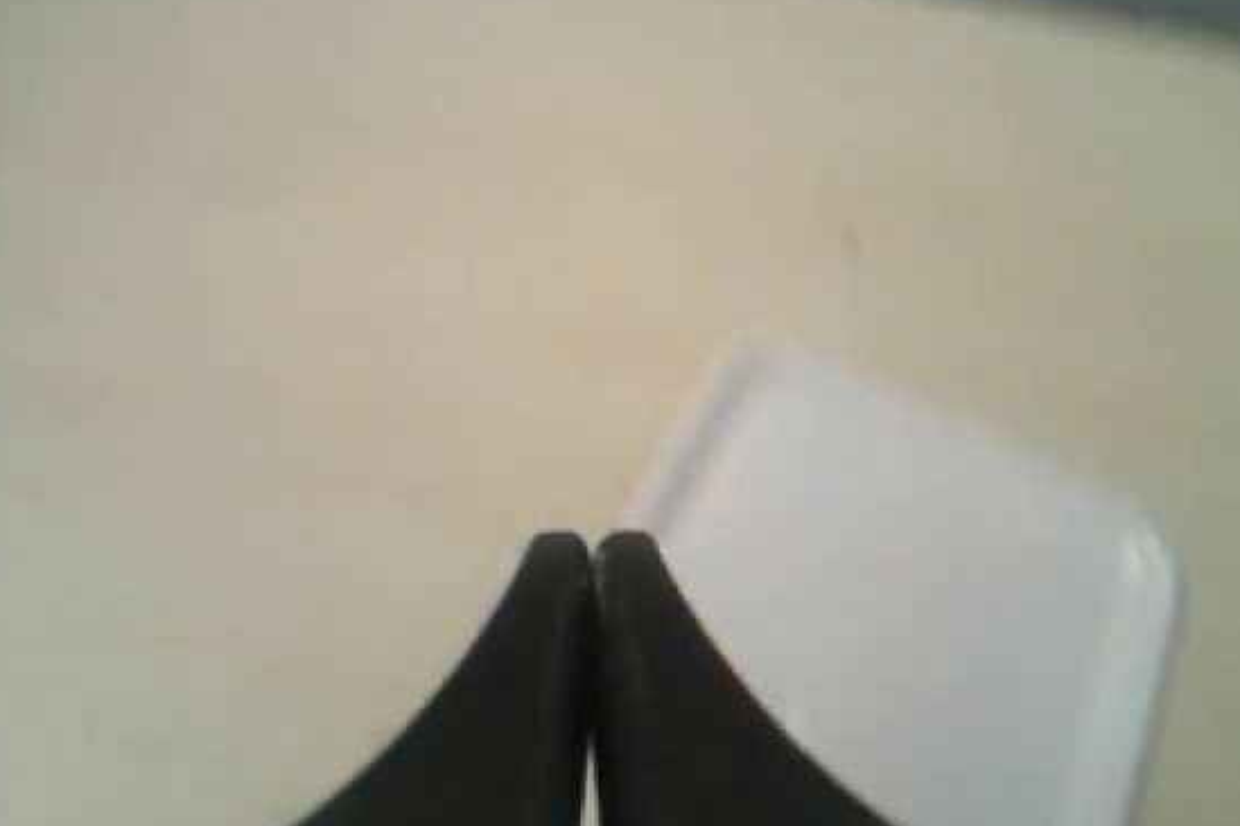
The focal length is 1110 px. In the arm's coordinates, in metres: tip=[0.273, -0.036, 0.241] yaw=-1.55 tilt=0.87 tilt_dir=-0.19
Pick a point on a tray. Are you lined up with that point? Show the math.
Tray: pixel (927, 594)
Going straight down, the gripper lands at: (382, 796)
Offset right in the image ≈ 0.193 m
Offset up in the image ≈ 0.073 m
Image right, in the arm's axes = (cos(yaw), sin(yaw)) = (cos(-1.55), sin(-1.55)) = (0.021, -1.000)
Image up, in the arm's axes = (-sin(yaw), cos(yaw)) = (1.000, 0.021)
Move = offset right · image right + offset up · image up = 0.193 · (0.021, -1.000) + 0.073 · (1.000, 0.021) = (0.077, -0.191) m
New position = tip + move = (0.273, -0.036) + (0.077, -0.191) = (0.350, -0.227) m
Distance to move = √(0.077² + (-0.191)²) = 0.206 m
Lined up (within 0.02 m)? 0.206 ≥ 0.02, so no
